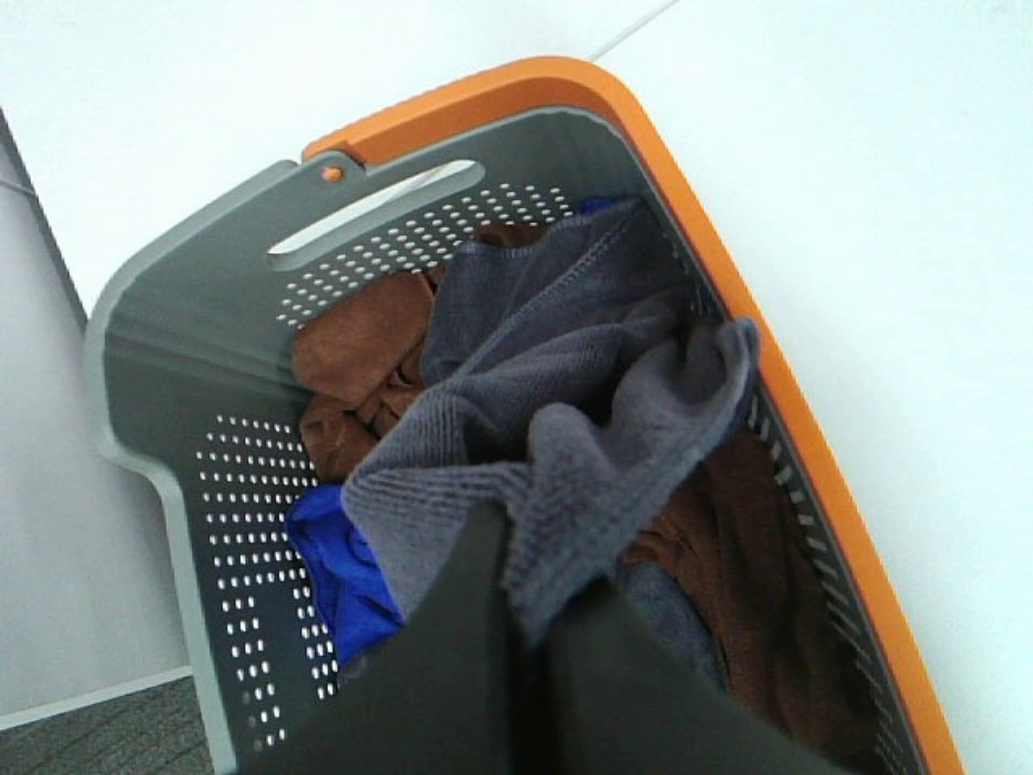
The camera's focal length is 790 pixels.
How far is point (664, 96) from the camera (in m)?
0.501
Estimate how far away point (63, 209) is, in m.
0.618
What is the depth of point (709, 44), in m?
0.498
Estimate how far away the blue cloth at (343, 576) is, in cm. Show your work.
Physical size: about 8.9 cm
Edge pixels: (307, 489), (372, 644)
Size in pixels = sqrt((372 - 307)^2 + (644 - 489)^2) = 168 px
Distance from the camera = focal length * physical size / size in pixels = 790 * 8.9 / 168 = 41.9 cm
